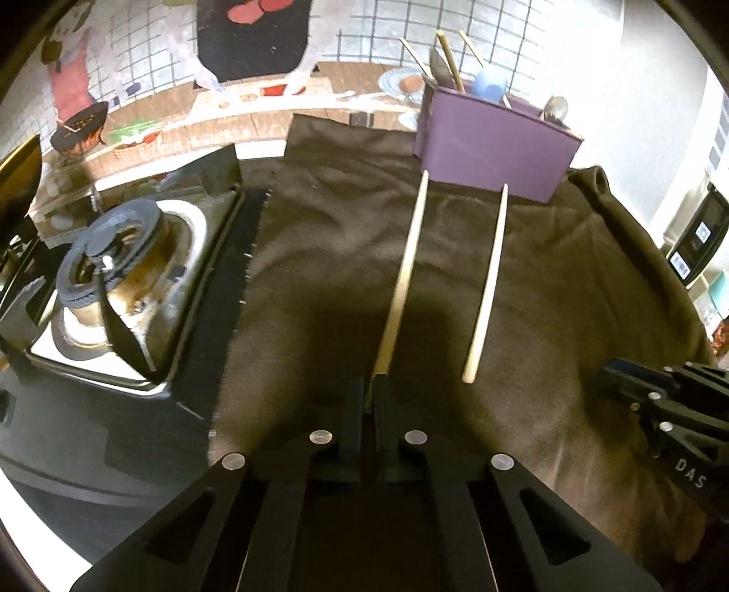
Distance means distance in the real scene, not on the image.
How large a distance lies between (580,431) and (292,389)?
17.3 cm

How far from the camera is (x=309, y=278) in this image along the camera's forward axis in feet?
0.551

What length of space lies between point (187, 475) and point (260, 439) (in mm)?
49

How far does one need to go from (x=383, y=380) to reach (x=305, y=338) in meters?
0.051

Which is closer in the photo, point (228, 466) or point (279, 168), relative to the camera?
point (228, 466)

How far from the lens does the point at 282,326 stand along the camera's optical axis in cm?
14.7

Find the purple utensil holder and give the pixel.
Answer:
(492,145)

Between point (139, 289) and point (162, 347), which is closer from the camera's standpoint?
point (162, 347)

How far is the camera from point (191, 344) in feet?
0.462

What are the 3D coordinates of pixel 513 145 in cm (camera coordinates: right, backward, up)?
(15.3, -22.6, 16.9)

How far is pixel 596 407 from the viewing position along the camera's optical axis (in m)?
0.133

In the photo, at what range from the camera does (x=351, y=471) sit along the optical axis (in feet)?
0.221

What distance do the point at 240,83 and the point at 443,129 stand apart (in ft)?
0.936

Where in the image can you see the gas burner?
[114,269]

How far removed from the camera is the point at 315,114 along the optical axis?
308mm

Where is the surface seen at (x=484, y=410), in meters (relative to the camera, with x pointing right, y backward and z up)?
(0.063, -0.133, -0.055)

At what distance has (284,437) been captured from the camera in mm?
113

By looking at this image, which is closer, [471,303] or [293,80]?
[471,303]

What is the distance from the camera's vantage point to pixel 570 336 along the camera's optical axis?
0.166 meters
